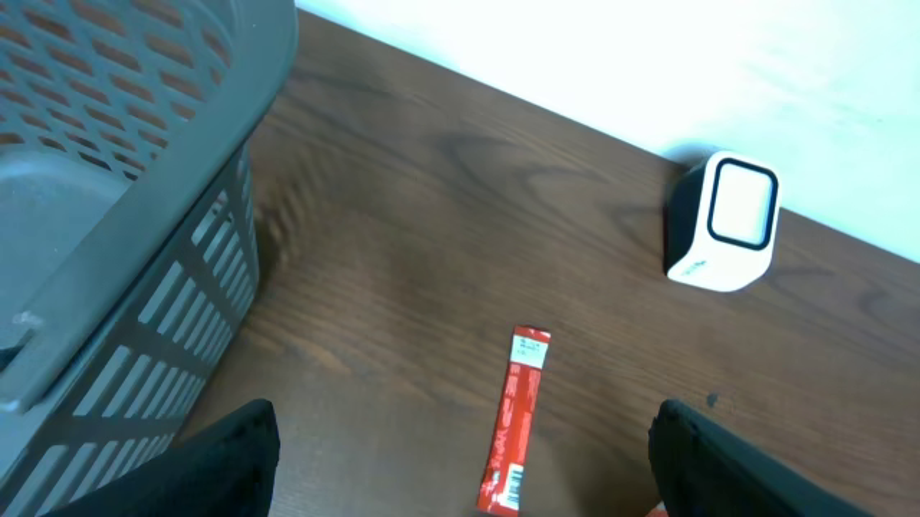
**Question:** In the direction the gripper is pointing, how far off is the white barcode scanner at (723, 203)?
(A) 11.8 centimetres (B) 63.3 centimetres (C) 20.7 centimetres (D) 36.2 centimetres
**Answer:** D

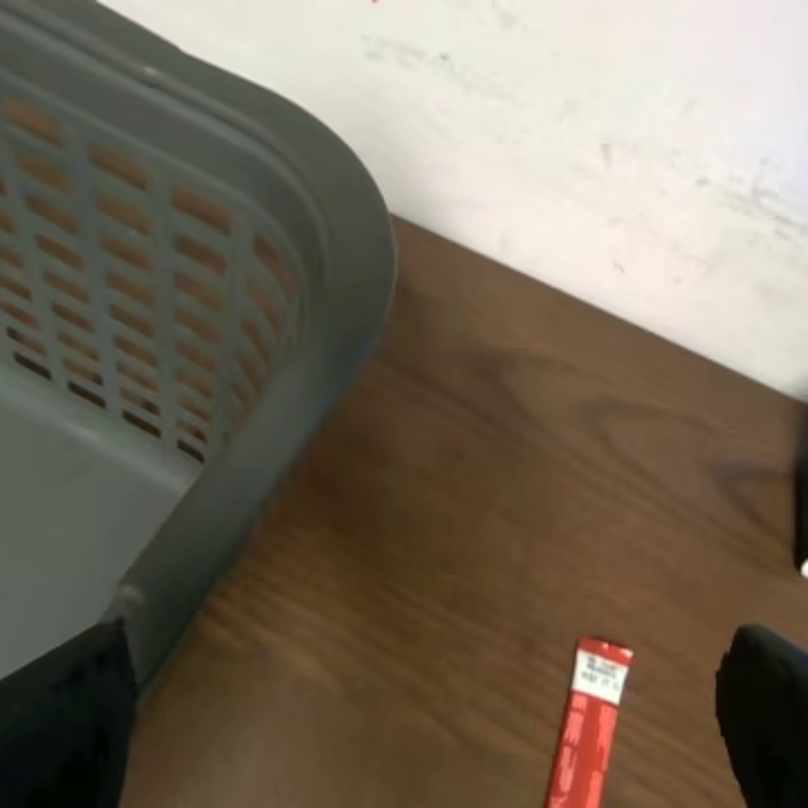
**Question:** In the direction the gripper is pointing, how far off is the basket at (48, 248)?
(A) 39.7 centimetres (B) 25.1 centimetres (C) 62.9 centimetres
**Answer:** B

